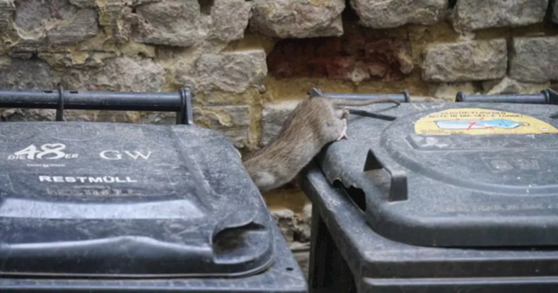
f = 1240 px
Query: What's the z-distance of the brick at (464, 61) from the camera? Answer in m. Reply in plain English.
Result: The scene depth at the brick at (464, 61) is 2.37 meters.
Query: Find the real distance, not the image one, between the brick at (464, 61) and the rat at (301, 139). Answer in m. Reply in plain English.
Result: The Euclidean distance from the brick at (464, 61) to the rat at (301, 139) measures 0.43 meters.
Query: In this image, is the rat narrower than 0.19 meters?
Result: Yes.
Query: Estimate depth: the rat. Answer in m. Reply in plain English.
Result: The camera sees the rat at a depth of 2.11 meters.
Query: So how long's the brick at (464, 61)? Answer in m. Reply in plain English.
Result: The estimated length of the brick at (464, 61) is 0.16 meters.
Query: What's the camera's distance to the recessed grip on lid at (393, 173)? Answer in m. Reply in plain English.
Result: From the viewpoint of this photo, the recessed grip on lid at (393, 173) is 1.57 meters away.
